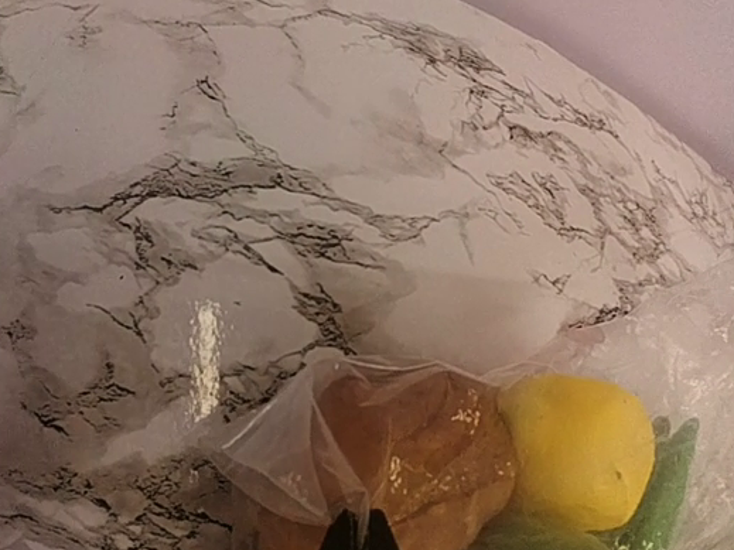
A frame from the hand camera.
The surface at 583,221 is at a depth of 11.2 in.
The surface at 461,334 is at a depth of 8.0 in.
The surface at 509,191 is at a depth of 9.9 in.
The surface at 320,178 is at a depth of 7.5 in.
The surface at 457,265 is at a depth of 8.4 in.
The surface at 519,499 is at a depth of 5.8 in.
